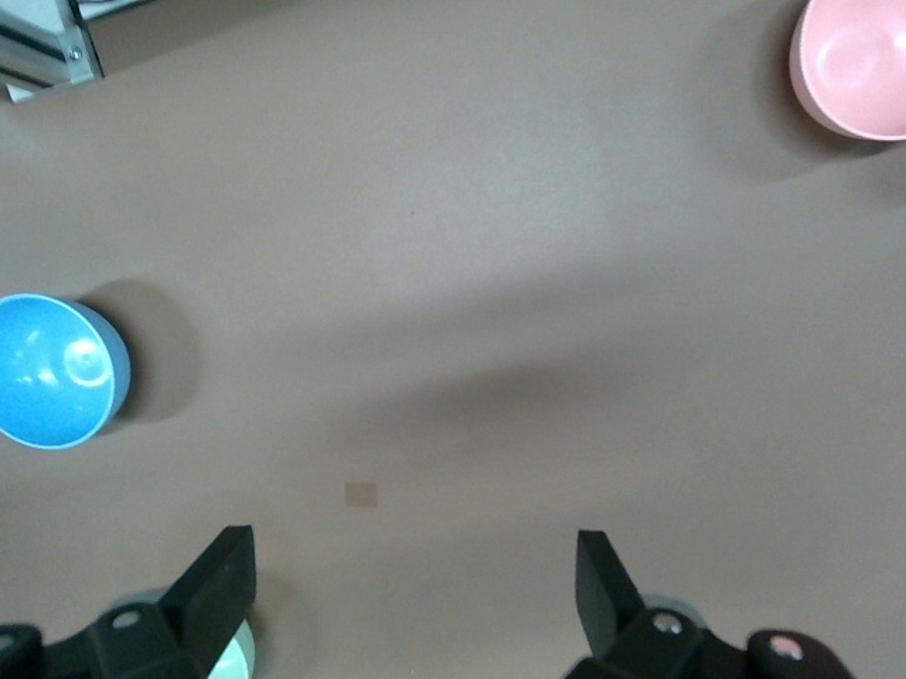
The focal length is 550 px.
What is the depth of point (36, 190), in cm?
49.6
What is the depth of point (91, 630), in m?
0.103
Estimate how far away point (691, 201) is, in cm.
44.8
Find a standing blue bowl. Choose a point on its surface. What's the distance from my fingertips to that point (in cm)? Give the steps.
Where the fingertips would meet: pixel (420, 541), depth ≈ 16.4 cm
Standing blue bowl: pixel (53, 371), depth ≈ 51.0 cm
Forward = object depth - fingertip depth = 51.0 - 16.4 = 34.6 cm
Right of the fingertips ≈ -36.9 cm
Down from the fingertips ≈ -3.2 cm
Distance = √(forward² + right² + down²) = √(34.6² + (-36.9)² + (-3.2)²) = 50.7 cm
